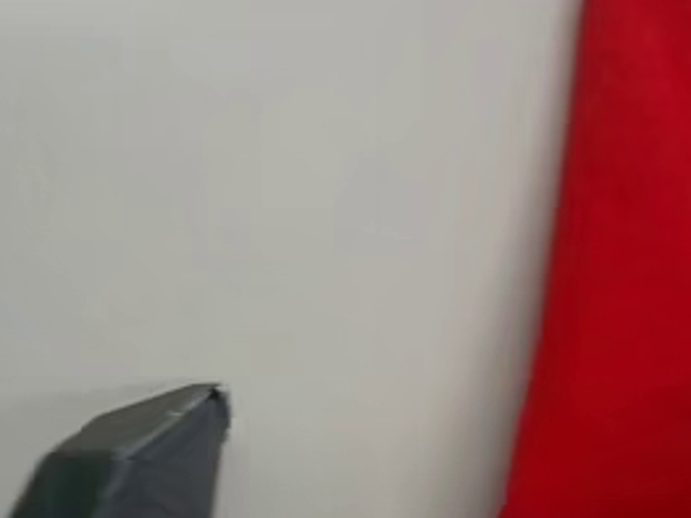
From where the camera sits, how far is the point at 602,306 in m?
0.114

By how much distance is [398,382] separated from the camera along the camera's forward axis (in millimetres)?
112

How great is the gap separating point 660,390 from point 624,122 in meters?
0.040

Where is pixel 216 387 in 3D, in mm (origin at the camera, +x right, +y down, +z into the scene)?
(-13, 13, 104)

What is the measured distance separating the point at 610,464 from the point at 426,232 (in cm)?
3.6

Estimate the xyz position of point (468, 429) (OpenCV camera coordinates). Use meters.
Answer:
(0.014, 0.019, 0.112)

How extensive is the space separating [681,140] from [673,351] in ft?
0.108

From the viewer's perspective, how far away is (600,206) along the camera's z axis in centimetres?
12.2

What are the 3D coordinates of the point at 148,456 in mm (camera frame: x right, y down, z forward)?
(-15, 15, 78)

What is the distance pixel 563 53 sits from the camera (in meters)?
0.135

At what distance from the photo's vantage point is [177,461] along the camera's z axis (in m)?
0.083

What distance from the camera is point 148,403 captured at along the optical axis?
0.301 ft

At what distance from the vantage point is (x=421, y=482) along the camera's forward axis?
0.108 metres

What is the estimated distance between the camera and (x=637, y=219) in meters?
0.120

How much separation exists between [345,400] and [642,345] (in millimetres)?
32

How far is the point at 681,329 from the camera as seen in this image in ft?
0.348
